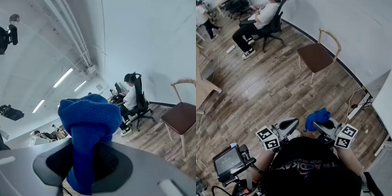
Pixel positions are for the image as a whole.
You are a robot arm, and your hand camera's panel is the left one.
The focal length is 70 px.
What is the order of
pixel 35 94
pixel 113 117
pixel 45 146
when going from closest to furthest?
1. pixel 45 146
2. pixel 113 117
3. pixel 35 94

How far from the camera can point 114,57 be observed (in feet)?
7.18

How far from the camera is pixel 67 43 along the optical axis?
250.1 cm

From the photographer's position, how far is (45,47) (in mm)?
1962

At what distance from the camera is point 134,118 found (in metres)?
1.82

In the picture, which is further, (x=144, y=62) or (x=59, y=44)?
(x=59, y=44)

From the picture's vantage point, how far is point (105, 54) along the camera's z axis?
2.49 metres

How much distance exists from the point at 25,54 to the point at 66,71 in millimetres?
1699

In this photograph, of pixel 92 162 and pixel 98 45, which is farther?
pixel 98 45

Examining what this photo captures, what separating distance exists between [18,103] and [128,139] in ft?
15.88

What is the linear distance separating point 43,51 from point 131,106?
10.955ft

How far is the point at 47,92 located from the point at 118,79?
12.771 ft

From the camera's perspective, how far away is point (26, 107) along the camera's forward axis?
301.4cm

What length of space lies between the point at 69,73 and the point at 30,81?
184.8 cm

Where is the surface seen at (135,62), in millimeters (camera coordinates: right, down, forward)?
(862, -799, 1554)

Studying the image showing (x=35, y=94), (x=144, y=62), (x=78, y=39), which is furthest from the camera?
(x=35, y=94)

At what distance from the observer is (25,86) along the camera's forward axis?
227.2 centimetres

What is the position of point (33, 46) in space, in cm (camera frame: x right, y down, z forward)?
(-206.8, -182.5, 160.7)

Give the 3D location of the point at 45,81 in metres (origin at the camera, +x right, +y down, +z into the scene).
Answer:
(-2.610, -0.872, 3.067)

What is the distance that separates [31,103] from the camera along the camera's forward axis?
3098 mm

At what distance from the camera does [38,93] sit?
10.390 feet

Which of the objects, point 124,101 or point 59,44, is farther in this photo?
point 59,44

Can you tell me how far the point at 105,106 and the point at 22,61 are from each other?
328.9cm
